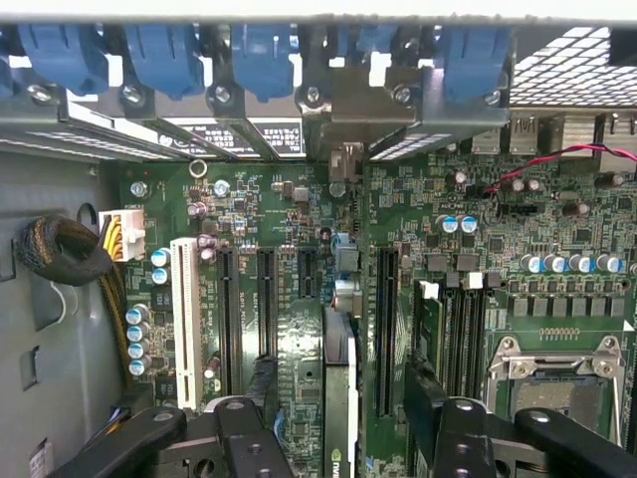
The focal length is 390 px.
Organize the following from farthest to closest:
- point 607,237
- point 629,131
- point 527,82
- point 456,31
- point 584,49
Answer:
point 607,237 → point 629,131 → point 527,82 → point 584,49 → point 456,31

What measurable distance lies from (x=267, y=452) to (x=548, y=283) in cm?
18.4

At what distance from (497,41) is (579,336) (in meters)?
0.195

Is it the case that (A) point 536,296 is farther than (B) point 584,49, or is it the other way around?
(A) point 536,296

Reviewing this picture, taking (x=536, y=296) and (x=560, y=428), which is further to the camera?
(x=536, y=296)

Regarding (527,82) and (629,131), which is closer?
(527,82)

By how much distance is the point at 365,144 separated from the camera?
0.133m

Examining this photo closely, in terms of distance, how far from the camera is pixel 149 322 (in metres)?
0.204

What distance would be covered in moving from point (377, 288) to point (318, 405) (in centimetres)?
7.2

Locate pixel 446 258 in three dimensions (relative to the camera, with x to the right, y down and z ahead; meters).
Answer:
(0.066, 0.008, 0.200)

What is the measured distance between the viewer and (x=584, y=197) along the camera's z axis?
20.1 centimetres

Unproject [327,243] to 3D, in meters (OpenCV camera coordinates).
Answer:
(0.005, 0.000, 0.201)

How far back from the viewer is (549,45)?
3.77 inches

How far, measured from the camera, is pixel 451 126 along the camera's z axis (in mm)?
93

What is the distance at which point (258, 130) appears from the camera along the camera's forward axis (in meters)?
0.114

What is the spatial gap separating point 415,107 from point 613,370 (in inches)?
8.20

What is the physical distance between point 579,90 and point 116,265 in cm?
21.1

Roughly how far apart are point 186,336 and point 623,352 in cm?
23.4

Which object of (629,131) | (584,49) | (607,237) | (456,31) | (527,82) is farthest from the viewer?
(607,237)

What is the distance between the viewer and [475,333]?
0.670 feet

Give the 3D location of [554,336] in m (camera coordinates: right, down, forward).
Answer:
(0.128, 0.050, 0.209)

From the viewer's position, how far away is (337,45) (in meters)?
0.084

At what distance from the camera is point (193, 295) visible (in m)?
0.195
